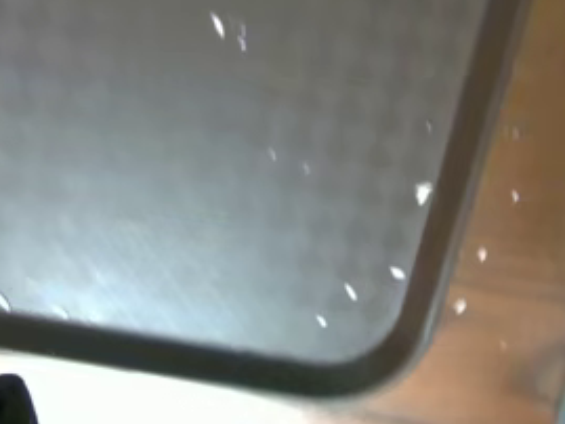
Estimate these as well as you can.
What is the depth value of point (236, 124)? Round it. 30 centimeters
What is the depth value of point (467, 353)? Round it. 33 centimeters
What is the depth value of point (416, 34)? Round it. 29 centimeters
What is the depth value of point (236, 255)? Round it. 31 centimeters
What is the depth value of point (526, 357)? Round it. 33 centimeters
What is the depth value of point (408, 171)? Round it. 30 centimeters
